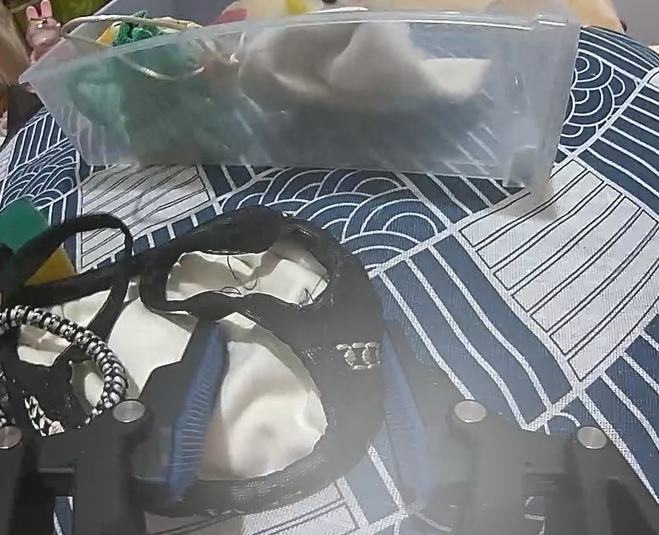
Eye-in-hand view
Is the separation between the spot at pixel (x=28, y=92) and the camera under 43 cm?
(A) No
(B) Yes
A
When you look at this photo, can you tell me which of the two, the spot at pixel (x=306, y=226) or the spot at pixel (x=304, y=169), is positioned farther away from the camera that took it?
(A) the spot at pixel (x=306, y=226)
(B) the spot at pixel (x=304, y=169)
B
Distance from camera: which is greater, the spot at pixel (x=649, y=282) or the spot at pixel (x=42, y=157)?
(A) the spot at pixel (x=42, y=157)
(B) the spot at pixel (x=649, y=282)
A
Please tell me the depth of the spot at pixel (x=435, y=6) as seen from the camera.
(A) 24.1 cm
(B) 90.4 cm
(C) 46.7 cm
A
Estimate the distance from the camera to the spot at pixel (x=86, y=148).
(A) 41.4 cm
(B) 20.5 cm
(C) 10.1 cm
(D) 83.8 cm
B
